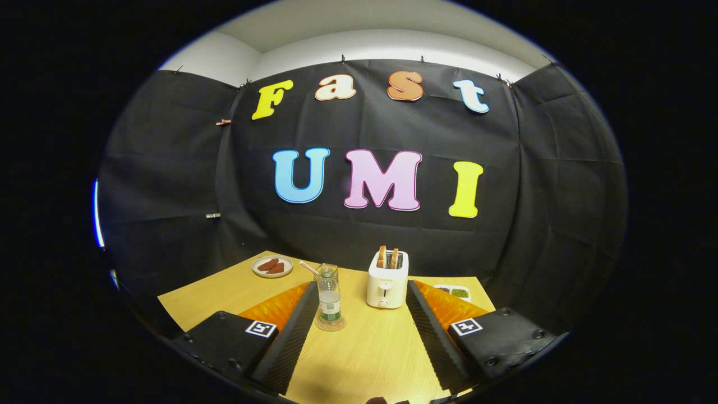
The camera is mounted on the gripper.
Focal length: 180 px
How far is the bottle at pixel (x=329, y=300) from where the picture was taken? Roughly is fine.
39 centimeters.
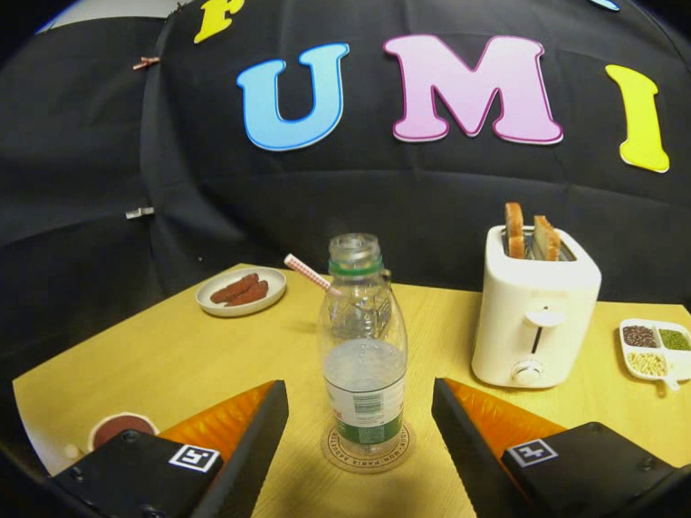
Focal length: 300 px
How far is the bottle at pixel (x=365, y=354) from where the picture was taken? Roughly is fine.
16 centimeters.
